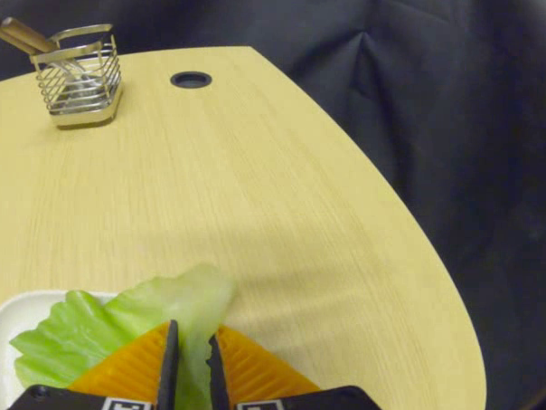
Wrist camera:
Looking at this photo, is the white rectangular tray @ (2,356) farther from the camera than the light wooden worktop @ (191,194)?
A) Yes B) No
B)
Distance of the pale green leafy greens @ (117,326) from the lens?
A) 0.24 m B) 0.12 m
B)
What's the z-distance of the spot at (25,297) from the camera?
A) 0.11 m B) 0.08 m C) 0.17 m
A)
